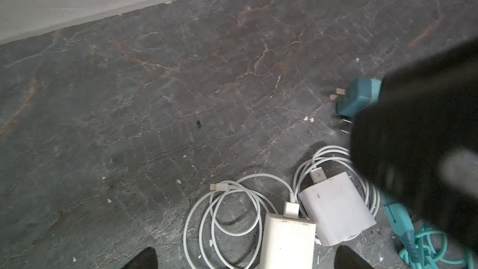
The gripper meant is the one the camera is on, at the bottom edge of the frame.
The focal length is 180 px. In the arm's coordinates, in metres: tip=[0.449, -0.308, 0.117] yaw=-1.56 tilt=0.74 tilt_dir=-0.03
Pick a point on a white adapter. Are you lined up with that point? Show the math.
White adapter: pixel (333, 202)
Going straight down, the gripper lands at: (241, 234)
Error right in the picture ≈ 0.086 m
Error up in the picture ≈ 0.029 m
Picture right, in the arm's axes = (cos(yaw), sin(yaw)) = (cos(-1.56), sin(-1.56)) = (0.011, -1.000)
Picture up, in the arm's axes = (-sin(yaw), cos(yaw)) = (1.000, 0.011)
Move = error right · picture right + error up · picture up = 0.086 · (0.011, -1.000) + 0.029 · (1.000, 0.011) = (0.030, -0.086) m
Goal = tip + move = (0.449, -0.308) + (0.030, -0.086) = (0.479, -0.394) m
Distance to move = √(0.030² + (-0.086)²) = 0.091 m
Lined up (within 0.02 m)? 0.091 ≥ 0.02, so no
